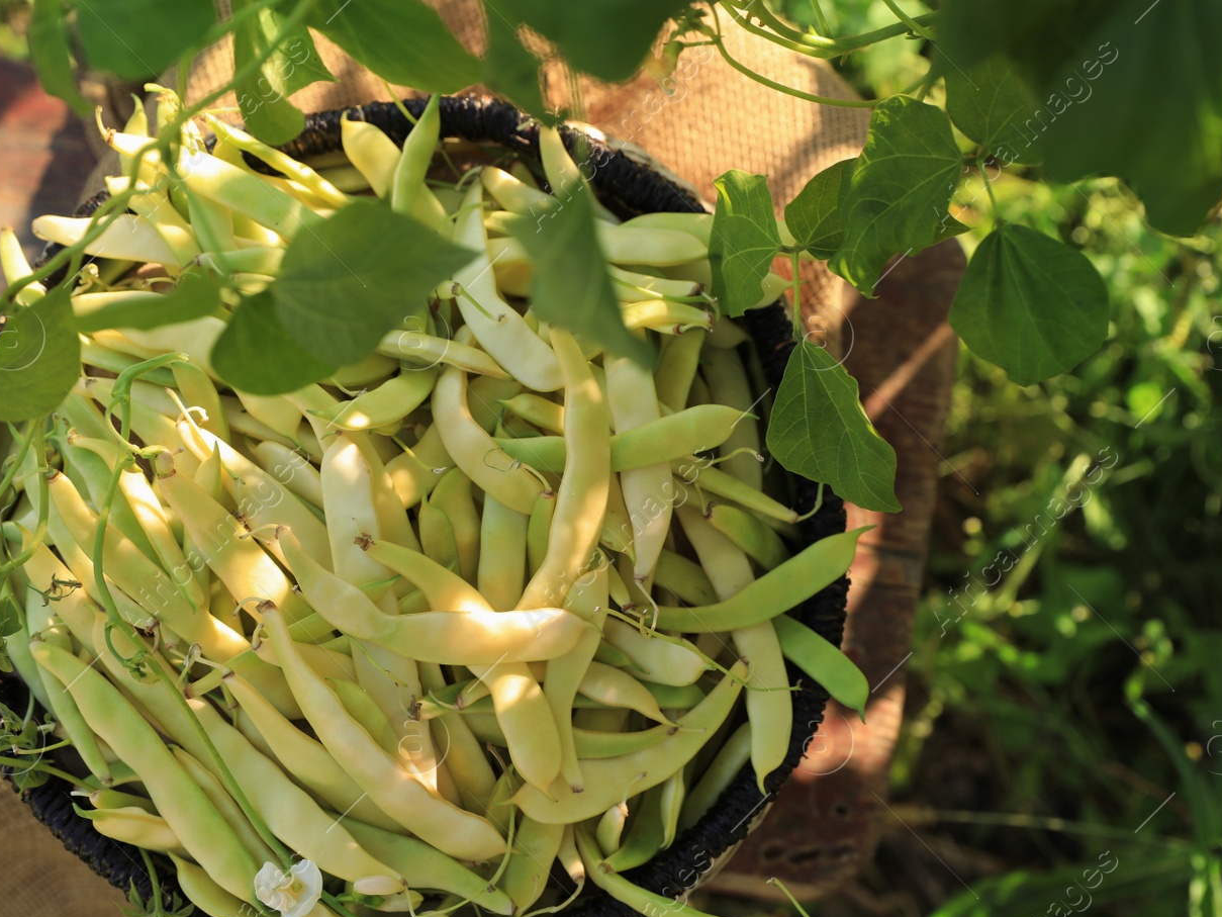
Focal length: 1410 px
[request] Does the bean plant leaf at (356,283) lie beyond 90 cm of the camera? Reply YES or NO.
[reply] NO
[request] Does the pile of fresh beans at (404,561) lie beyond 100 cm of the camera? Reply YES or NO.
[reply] NO
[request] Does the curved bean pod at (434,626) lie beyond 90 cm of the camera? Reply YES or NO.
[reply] NO
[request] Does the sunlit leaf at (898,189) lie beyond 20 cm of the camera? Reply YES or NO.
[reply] YES
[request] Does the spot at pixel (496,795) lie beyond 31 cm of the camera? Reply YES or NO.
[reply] YES
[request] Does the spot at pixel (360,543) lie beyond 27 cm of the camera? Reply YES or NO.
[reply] YES
